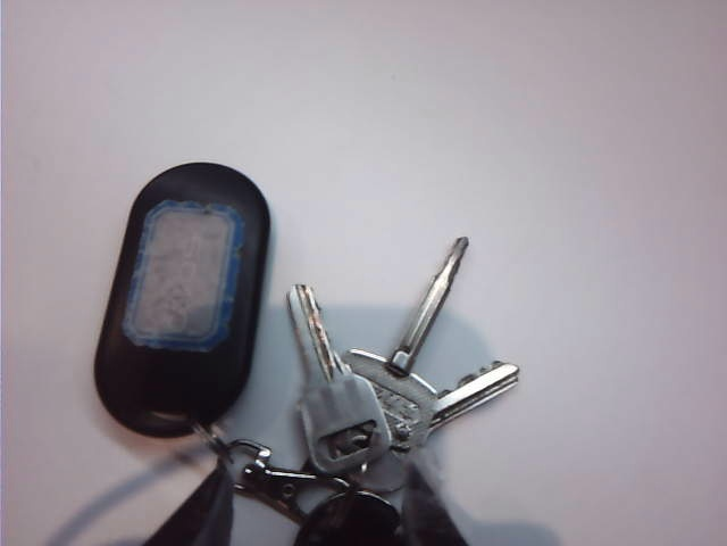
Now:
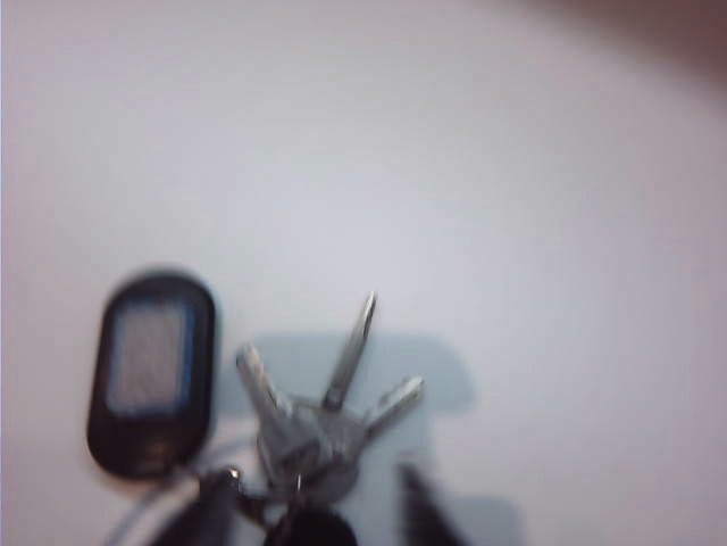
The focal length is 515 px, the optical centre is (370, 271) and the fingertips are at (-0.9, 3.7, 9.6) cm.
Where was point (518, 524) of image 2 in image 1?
out of view
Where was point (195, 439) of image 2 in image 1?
[230, 391]
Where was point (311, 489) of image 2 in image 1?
[360, 479]
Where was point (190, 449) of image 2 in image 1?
[222, 404]
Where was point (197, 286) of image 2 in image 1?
[250, 184]
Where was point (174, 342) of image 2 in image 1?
[216, 257]
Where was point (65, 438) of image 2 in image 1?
[70, 366]
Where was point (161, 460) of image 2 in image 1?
[185, 412]
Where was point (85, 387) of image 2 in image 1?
[100, 303]
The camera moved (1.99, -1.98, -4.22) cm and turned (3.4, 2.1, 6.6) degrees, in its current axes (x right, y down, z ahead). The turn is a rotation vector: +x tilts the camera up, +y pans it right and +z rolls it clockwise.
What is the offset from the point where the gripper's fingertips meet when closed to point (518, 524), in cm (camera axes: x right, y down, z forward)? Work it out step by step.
In image 1: out of view, so can't triangulate
Depth by eye: about 16.6 cm
Right of the camera = (x - centre x) * depth / focal length = (518 - 370) * 16.6 / 515 = 4.8 cm
Down from the camera = (y - centre y) * depth / focal length = (524 - 271) * 16.6 / 515 = 8.2 cm
Offset = (right, down, depth) - fingertips = (4.8, 8.2, 16.6) - (-0.9, 3.7, 9.6) = (5.7, 4.5, 7.0) cm
Is that point where the fingertips would close? no
